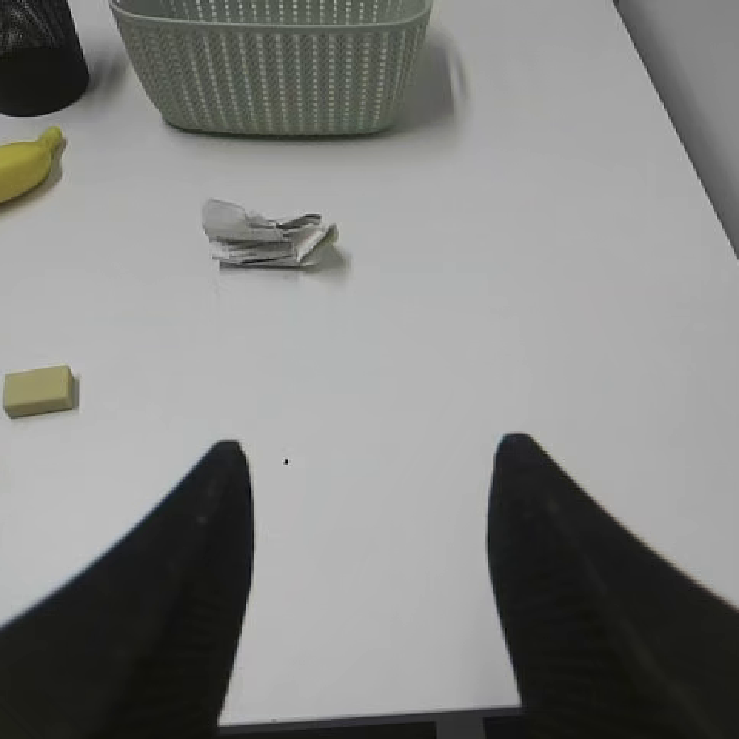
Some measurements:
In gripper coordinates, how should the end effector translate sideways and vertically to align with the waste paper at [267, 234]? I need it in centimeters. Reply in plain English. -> The sideways and vertical offset from the gripper's axis to the waste paper at [267, 234] is 5.7 centimeters left and 5.0 centimeters down.
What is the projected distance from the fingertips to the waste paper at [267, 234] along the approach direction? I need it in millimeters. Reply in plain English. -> Projected onto the approach axis, the distance from the fingertips to the waste paper at [267, 234] comes to 320 millimeters.
